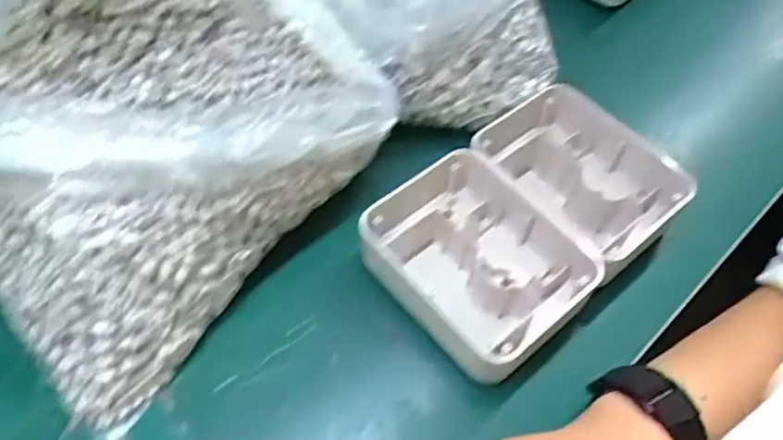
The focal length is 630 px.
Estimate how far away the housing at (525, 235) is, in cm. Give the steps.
Opposite edges: (418, 321), (628, 126)
Physical span ≈ 19.2 cm
Span in the image = sqrt((628 - 418)^2 + (321 - 126)^2) = 287 px
Distance from the camera = focal length * physical span / span in the image = 630 * 19.2 / 287 = 42.1 cm
